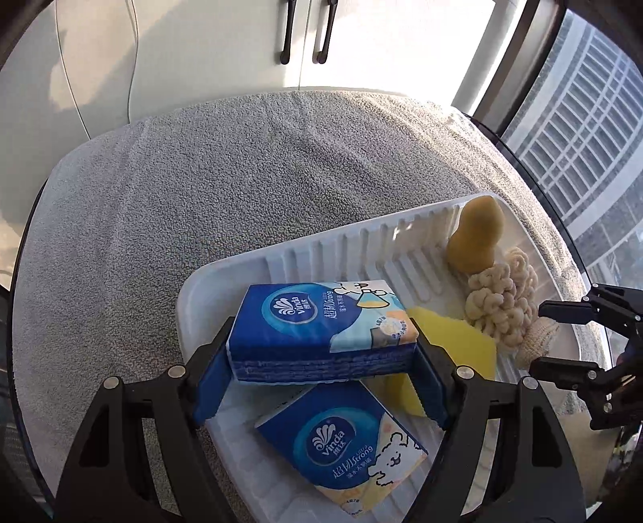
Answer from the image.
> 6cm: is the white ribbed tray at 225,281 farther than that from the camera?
yes
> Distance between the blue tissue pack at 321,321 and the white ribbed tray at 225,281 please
about 5.7cm
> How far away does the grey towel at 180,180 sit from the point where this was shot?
about 18.0cm
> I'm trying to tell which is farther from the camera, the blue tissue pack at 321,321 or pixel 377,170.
pixel 377,170
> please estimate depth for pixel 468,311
about 15.0cm
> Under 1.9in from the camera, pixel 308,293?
no
